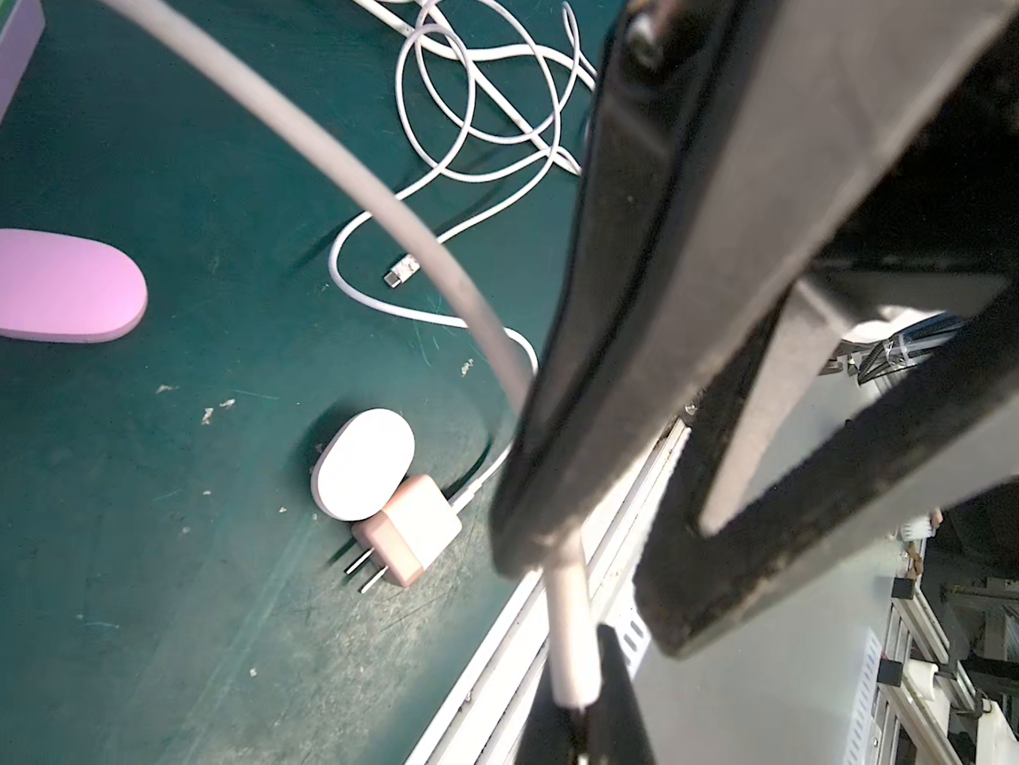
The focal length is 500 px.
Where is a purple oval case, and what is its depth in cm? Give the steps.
Pixel: (41, 286)
Edges: (38, 340), (49, 232)
Size in the image = √((49 − 38)² + (340 − 232)²) = 109 px
Real size ≈ 4.2 cm
Distance = focal length × real size / size in the image = 500 × 4.2 / 109 = 19.3 cm
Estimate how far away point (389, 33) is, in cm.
34.7
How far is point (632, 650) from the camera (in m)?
0.397
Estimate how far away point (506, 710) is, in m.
0.327
